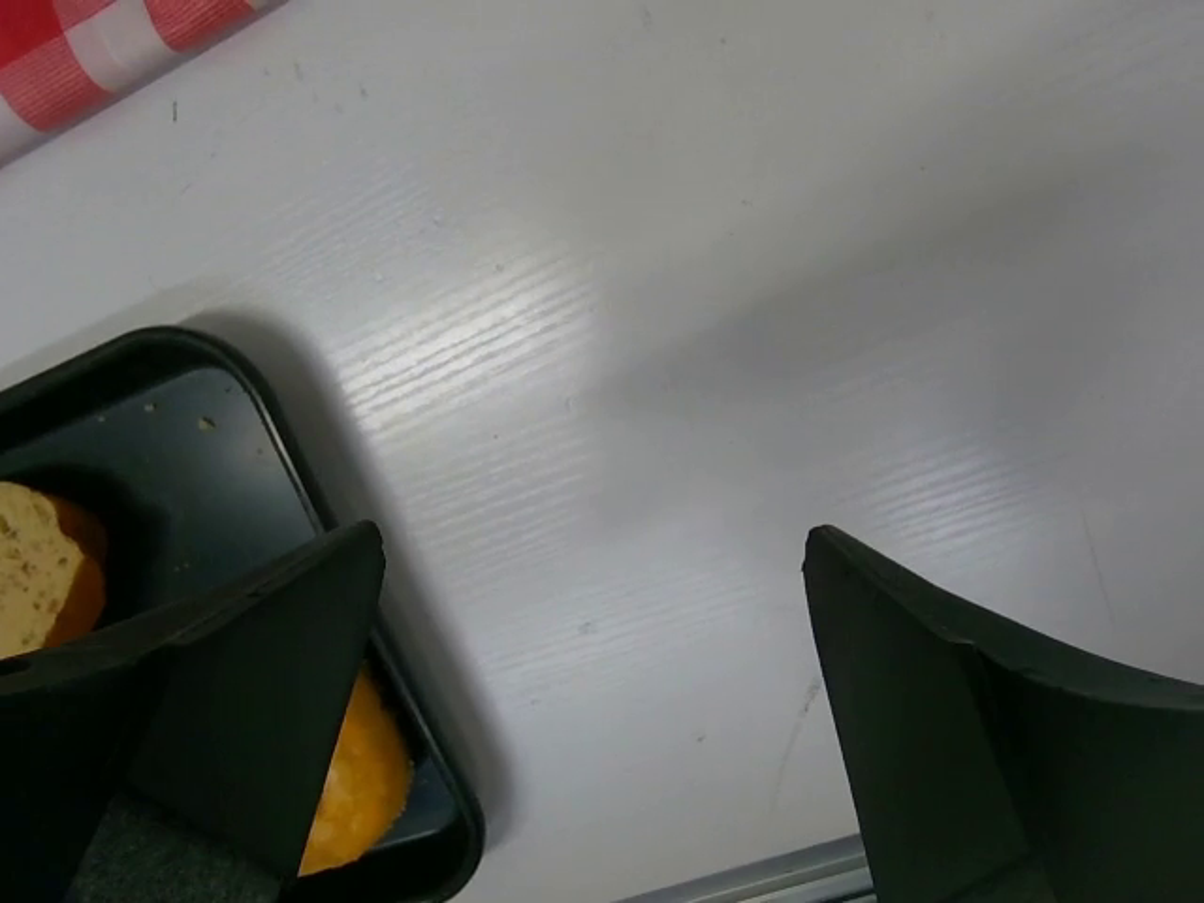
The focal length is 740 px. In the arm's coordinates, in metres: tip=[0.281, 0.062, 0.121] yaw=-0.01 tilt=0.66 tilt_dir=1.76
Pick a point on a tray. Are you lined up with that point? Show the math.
Tray: pixel (157, 431)
Spot straight below the gripper: (652, 432)
Error right in the picture: about -0.184 m
Error up in the picture: about -0.004 m
Picture right, in the arm's axes = (cos(yaw), sin(yaw)) = (cos(-0.01), sin(-0.01)) = (1.000, -0.010)
Picture up, in the arm's axes = (-sin(yaw), cos(yaw)) = (0.010, 1.000)
Move = error right * picture right + error up * picture up = -0.184 * (1.000, -0.010) + (-0.004) * (0.010, 1.000) = (-0.184, -0.002) m
Target = tip + move = (0.281, 0.062) + (-0.184, -0.002) = (0.097, 0.060) m
Distance to move = sqrt((-0.184)^2 + (-0.002)^2) = 0.184 m
Lined up (within 0.02 m)? 0.184 >= 0.02, so no
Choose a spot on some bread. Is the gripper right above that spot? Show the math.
Bread: pixel (51, 544)
Spot straight below the gripper: (652, 432)
Error right in the picture: about -0.212 m
Error up in the picture: about -0.041 m
Picture right, in the arm's axes = (cos(yaw), sin(yaw)) = (cos(-0.01), sin(-0.01)) = (1.000, -0.010)
Picture up, in the arm's axes = (-sin(yaw), cos(yaw)) = (0.010, 1.000)
Move = error right * picture right + error up * picture up = -0.212 * (1.000, -0.010) + (-0.041) * (0.010, 1.000) = (-0.212, -0.039) m
Target = tip + move = (0.281, 0.062) + (-0.212, -0.039) = (0.069, 0.023) m
Distance to move = sqrt((-0.212)^2 + (-0.039)^2) = 0.216 m
Lined up (within 0.02 m)? 0.216 >= 0.02, so no
